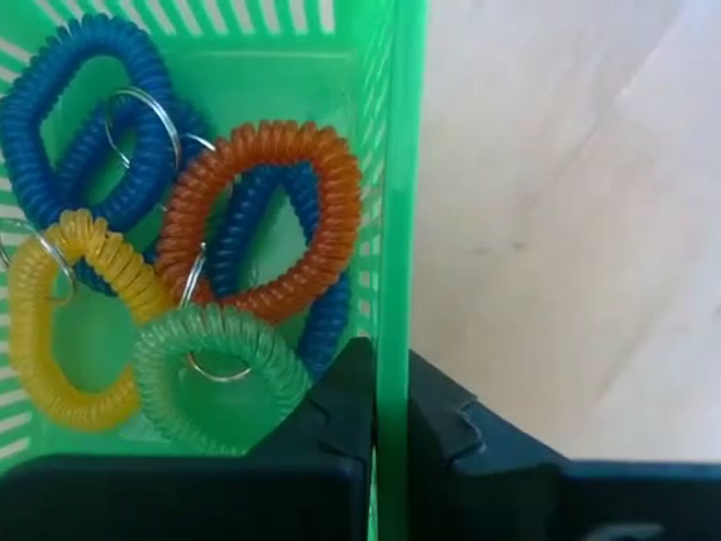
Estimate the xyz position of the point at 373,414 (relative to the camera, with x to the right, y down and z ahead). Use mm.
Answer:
(2, 22, 73)

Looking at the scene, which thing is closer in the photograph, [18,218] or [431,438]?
[431,438]

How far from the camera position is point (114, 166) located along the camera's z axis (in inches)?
5.44

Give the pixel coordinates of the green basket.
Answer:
(389, 179)

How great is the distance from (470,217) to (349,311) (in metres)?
0.044

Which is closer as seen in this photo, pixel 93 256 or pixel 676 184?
pixel 93 256

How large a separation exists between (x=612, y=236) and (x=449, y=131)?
5.5 centimetres

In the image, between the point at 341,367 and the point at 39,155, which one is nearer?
the point at 341,367

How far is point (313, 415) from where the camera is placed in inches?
2.69

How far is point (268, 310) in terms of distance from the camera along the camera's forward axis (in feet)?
0.400

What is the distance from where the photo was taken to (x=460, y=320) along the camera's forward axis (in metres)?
0.140

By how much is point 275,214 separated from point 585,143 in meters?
0.090

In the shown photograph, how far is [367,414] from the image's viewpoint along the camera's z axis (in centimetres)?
7.0

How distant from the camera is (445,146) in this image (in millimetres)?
140

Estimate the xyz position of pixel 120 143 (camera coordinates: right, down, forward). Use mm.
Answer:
(-70, -37, 137)

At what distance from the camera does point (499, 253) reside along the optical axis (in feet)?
0.461

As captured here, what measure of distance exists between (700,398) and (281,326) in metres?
0.121

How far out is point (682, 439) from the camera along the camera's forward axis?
14.3 cm
